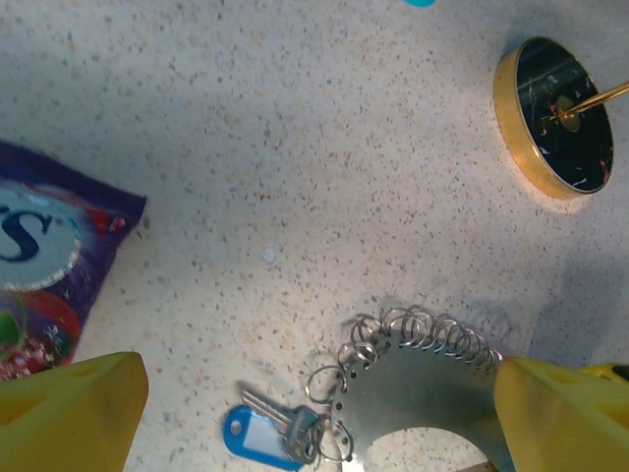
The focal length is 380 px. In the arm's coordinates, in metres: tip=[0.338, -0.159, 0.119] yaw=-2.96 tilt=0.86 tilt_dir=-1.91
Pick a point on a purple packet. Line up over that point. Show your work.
Purple packet: pixel (49, 285)
Going straight down, the gripper lands at: (209, 352)
Offset right in the image ≈ -0.067 m
Offset up in the image ≈ 0.026 m
Image right, in the arm's axes = (cos(yaw), sin(yaw)) = (cos(-2.96), sin(-2.96)) = (-0.984, -0.181)
Image up, in the arm's axes = (-sin(yaw), cos(yaw)) = (0.181, -0.984)
Move = offset right × image right + offset up × image up = -0.067 × (-0.984, -0.181) + 0.026 × (0.181, -0.984) = (0.071, -0.013) m
Target = tip + move = (0.338, -0.159) + (0.071, -0.013) = (0.409, -0.172) m
Distance to move = √(0.071² + (-0.013)²) = 0.072 m
Already lined up (within 0.02 m)? 0.072 ≥ 0.02, so no
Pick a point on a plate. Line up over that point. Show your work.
Plate: pixel (423, 388)
Going straight down, the gripper lands at: (209, 352)
Offset right in the image ≈ 0.135 m
Offset up in the image ≈ -0.025 m
Image right, in the arm's axes = (cos(yaw), sin(yaw)) = (cos(-2.96), sin(-2.96)) = (-0.984, -0.181)
Image up, in the arm's axes = (-sin(yaw), cos(yaw)) = (0.181, -0.984)
Move = offset right × image right + offset up × image up = 0.135 × (-0.984, -0.181) + (-0.025) × (0.181, -0.984) = (-0.137, 0.000) m
Target = tip + move = (0.338, -0.159) + (-0.137, 0.000) = (0.201, -0.159) m
Distance to move = √((-0.137)² + 0.000²) = 0.137 m
Already lined up (within 0.02 m)? 0.137 ≥ 0.02, so no
